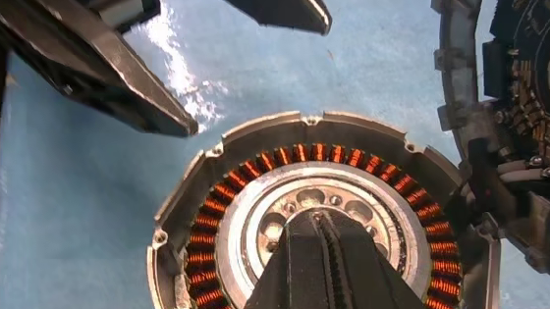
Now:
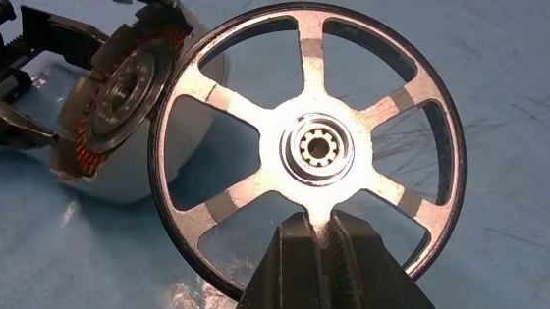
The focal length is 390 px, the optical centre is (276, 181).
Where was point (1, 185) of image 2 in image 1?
[70, 195]
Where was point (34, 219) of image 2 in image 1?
[92, 272]
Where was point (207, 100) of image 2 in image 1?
moved
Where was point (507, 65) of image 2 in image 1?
out of view
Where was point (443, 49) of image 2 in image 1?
out of view
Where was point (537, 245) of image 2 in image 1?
out of view
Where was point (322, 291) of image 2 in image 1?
on the gripper
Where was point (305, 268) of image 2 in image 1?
on the gripper
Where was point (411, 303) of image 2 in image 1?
on the gripper
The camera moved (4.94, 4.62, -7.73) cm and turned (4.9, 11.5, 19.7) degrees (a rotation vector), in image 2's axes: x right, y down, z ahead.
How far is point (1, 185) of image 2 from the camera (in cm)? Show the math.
In image 1: (70, 195)
Lens distortion: too large to triangulate
Depth ≈ 20.6 cm
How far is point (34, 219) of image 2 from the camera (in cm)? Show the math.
In image 1: (92, 272)
Lens distortion: small
With the camera's turn undone = (92, 272) rotated by (-4.9, -11.5, -19.7) degrees = (35, 402)
Parallax in y = 402 - 219 = 183 px
Pixels from centre = 402 - 181 = 221 px
Depth = (focal length · move down - pixels from centre · move ahead) / parallax = (390 · 4.62 - 221 · (-7.73)) / 183 = (1801.8 - (-1708.33)) / 183 = 3510.13 / 183 = 19.2 cm
